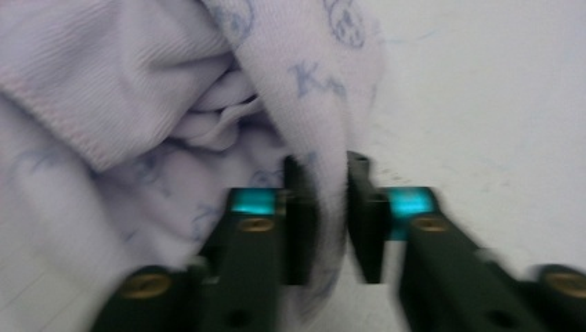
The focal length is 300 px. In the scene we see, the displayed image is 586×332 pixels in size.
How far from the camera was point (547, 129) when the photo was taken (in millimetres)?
152

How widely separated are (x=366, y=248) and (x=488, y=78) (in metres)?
0.152

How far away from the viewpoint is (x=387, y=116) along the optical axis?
0.528ft

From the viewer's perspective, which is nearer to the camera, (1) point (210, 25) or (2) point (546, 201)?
(1) point (210, 25)

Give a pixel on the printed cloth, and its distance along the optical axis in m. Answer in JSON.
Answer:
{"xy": [138, 83], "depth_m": 0.095}

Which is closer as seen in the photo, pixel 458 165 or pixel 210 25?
pixel 210 25

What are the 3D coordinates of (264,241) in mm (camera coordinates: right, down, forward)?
(-6, 16, 62)

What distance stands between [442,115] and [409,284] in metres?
0.122

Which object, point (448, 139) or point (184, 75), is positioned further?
point (448, 139)

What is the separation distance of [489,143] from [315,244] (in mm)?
117

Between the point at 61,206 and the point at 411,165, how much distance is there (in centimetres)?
14.2

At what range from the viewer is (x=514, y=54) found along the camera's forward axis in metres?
0.182

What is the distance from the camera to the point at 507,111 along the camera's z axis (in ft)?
0.523

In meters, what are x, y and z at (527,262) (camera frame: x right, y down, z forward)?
(0.094, 0.039, 0.120)

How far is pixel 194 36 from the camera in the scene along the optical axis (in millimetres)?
96

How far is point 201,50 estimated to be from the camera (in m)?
0.098

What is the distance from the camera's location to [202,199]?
0.118 m

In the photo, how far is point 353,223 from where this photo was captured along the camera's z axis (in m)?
0.084
